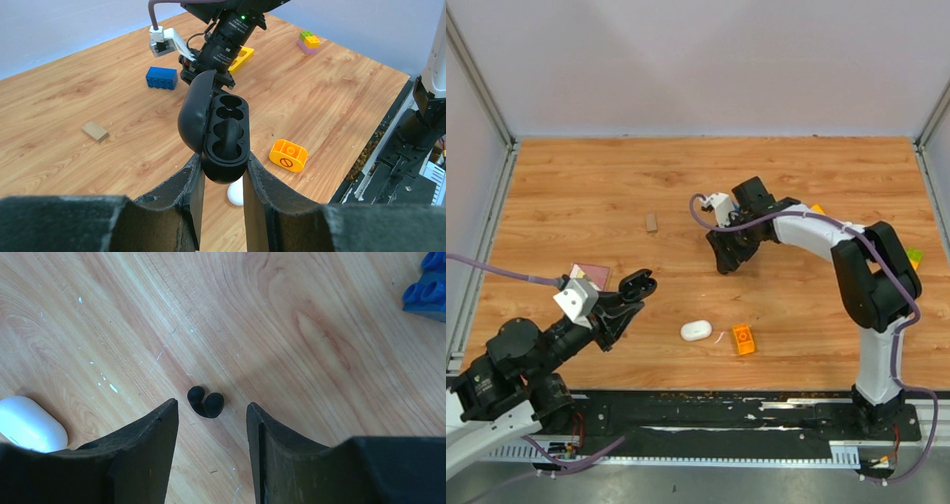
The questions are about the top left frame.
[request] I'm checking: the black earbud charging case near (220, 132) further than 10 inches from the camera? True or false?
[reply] false
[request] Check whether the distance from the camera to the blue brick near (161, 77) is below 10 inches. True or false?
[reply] false
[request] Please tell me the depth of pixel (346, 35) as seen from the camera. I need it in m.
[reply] It's 0.734 metres away.
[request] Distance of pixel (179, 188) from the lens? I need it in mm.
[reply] 85 millimetres from the camera.
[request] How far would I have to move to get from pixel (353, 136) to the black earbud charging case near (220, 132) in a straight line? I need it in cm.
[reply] About 45.1 centimetres.
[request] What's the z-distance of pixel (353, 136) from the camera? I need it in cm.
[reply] It's 48.1 centimetres away.
